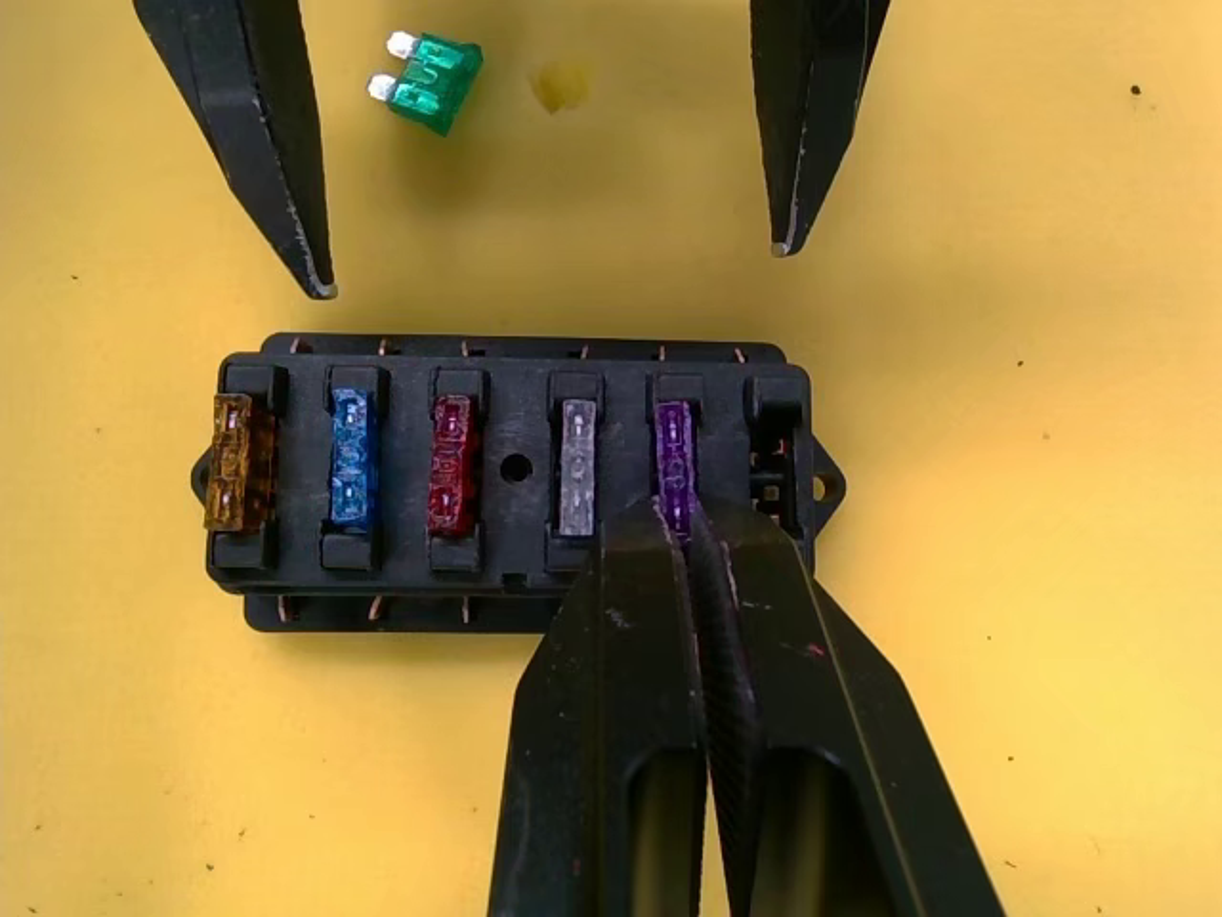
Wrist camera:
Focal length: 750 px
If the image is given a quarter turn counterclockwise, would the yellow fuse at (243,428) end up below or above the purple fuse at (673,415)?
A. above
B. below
B

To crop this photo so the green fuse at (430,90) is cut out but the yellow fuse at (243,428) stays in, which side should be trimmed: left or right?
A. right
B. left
A

